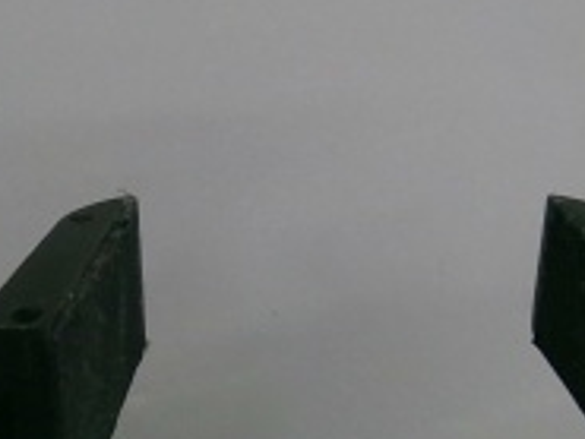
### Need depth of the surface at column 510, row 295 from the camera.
around 16.8 centimeters

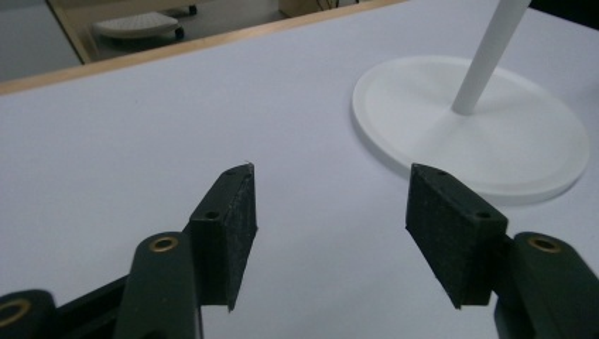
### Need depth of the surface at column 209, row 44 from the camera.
around 43.8 centimeters

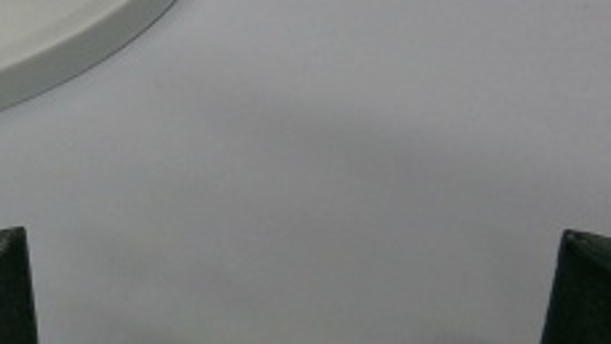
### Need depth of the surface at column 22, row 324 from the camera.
around 7.9 centimeters

